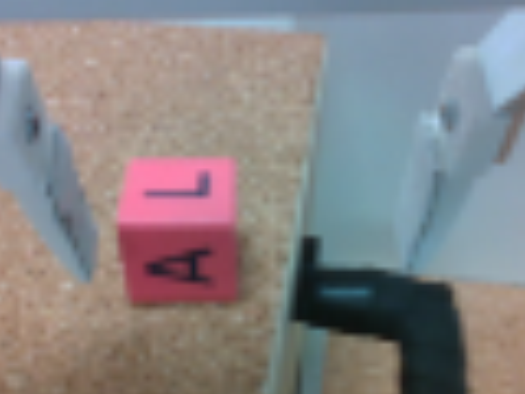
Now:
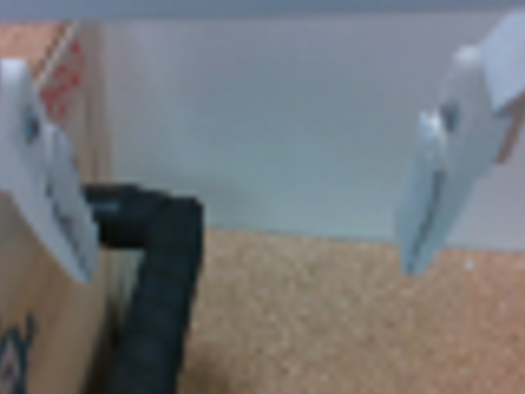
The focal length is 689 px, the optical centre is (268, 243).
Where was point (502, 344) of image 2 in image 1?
out of view
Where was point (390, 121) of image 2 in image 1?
out of view
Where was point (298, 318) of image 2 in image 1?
[502, 381]
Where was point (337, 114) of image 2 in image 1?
out of view
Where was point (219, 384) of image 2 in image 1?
out of view
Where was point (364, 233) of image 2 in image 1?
out of view
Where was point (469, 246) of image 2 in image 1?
out of view
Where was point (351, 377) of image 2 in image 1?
out of view
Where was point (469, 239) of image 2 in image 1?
out of view
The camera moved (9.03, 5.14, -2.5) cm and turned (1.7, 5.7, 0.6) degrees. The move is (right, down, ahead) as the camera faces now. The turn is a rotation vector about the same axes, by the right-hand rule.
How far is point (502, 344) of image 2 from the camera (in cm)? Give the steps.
Same point in image 1: out of view, so can't triangulate
Depth by eye ~ 50.5 cm
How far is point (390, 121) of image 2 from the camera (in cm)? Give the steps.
Same point in image 1: out of view, so can't triangulate
Depth by eye ~ 51.1 cm
